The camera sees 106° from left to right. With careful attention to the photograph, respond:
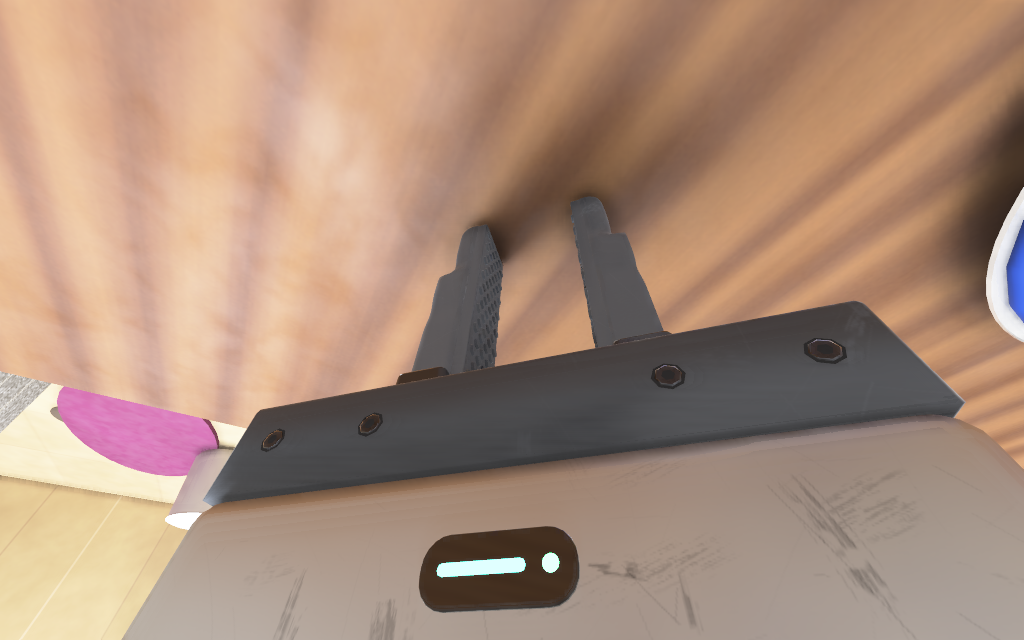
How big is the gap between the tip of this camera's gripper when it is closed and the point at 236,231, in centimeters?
11.4

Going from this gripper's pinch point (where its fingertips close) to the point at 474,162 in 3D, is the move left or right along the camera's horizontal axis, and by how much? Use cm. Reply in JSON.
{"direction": "left", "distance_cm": 2.1}

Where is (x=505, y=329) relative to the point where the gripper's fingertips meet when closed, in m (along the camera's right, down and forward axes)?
(-0.012, 0.037, 0.037)

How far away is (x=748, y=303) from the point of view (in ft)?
0.57

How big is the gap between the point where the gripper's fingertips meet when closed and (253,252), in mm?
112

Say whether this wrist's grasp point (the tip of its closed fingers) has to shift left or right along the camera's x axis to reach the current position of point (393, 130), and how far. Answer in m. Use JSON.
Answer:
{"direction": "left", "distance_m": 0.046}

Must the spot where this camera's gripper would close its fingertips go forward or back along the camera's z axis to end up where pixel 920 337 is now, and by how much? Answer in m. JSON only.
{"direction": "forward", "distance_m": 0.038}

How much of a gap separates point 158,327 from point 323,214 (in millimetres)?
117

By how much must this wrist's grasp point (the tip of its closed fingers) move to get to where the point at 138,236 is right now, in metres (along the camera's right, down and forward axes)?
(-0.154, 0.000, 0.003)

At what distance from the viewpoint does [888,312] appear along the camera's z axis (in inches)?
6.93

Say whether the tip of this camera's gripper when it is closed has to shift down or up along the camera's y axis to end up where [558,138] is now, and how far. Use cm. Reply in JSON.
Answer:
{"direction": "up", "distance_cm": 2.6}

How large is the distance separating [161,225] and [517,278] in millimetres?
137

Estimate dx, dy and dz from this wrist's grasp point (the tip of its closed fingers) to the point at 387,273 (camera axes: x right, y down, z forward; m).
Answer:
(-0.061, 0.013, 0.014)

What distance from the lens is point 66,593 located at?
200.4 centimetres

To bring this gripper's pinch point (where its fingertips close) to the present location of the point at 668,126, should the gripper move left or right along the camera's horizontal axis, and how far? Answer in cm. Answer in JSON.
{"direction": "right", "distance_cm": 4.0}

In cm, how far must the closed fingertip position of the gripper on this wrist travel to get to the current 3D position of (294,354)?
14.0

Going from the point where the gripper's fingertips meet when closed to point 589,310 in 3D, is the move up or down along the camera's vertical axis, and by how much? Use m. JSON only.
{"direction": "down", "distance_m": 0.030}

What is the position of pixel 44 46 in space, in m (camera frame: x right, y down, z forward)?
(-0.130, -0.076, 0.109)

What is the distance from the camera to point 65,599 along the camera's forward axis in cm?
199.0

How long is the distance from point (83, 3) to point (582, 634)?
6.93 inches
